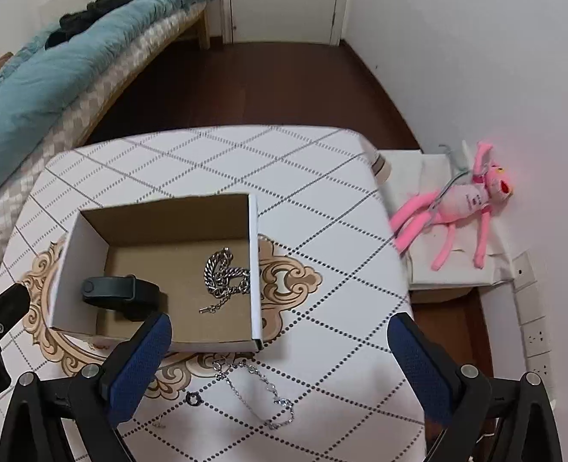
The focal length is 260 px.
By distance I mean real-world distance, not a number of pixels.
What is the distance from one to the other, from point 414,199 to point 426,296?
24.7 centimetres

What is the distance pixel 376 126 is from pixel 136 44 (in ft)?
3.58

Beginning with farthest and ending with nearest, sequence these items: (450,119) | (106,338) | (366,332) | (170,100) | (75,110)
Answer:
(170,100), (450,119), (75,110), (366,332), (106,338)

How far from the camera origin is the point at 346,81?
138.0cm

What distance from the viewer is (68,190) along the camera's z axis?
0.30 metres

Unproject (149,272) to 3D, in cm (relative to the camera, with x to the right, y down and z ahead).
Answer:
(-13.7, 4.1, 24.2)

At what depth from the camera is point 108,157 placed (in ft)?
1.10

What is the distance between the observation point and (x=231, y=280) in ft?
0.80

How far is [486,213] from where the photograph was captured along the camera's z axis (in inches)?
20.78

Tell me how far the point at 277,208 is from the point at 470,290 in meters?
0.65

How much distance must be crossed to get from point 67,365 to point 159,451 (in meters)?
0.13

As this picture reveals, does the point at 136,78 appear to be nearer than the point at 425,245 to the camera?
No

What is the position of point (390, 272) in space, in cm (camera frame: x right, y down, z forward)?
(11.2, 4.3, 25.9)

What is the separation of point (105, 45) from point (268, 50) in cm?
143.4

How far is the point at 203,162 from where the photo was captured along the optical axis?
0.33 metres

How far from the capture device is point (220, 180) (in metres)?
0.31

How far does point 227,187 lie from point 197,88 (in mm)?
1269

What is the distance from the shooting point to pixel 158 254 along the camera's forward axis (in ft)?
0.83

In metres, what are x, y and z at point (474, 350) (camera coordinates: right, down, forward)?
(0.586, 0.356, 0.588)

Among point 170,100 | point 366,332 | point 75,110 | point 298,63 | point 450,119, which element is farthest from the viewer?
point 298,63

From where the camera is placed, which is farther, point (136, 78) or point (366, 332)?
point (136, 78)

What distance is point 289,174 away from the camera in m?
0.32

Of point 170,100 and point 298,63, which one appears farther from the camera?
point 298,63
